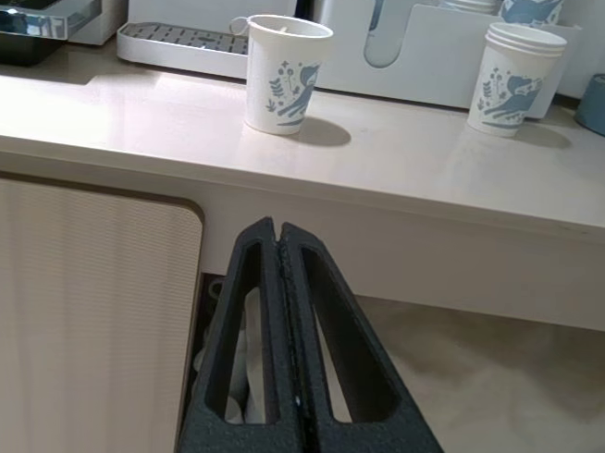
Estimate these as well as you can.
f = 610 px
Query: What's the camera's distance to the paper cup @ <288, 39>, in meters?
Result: 0.487 m.
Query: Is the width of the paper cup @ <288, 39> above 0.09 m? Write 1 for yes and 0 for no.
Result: 0
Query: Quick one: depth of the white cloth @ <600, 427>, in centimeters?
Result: 74.1 cm.
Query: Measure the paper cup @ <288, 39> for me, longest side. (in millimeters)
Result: 106 mm.
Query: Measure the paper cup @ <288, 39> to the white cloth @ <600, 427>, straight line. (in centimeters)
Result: 61.7 cm.
